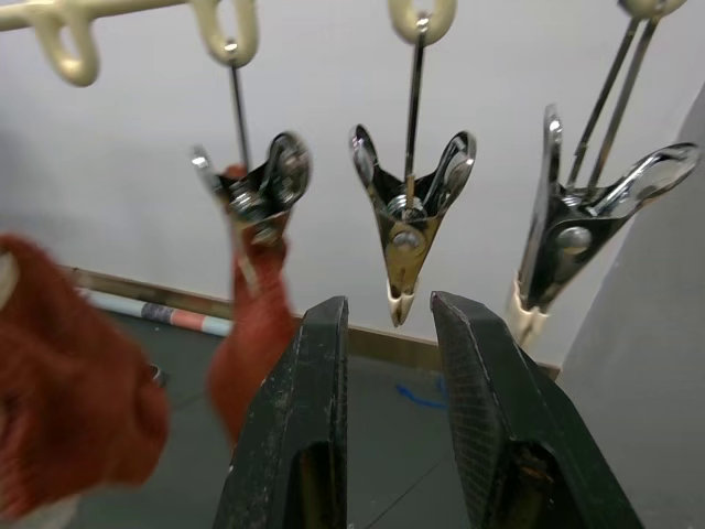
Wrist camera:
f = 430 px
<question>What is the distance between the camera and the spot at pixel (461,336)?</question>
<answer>That's 8 cm.</answer>
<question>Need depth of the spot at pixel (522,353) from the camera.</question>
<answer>About 8 cm.</answer>
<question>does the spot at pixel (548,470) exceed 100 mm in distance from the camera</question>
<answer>No</answer>
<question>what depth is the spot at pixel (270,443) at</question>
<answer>It's about 6 cm away.</answer>
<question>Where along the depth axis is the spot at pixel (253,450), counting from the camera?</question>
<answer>It's 6 cm away.</answer>
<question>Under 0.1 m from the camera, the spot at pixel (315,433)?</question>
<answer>Yes</answer>
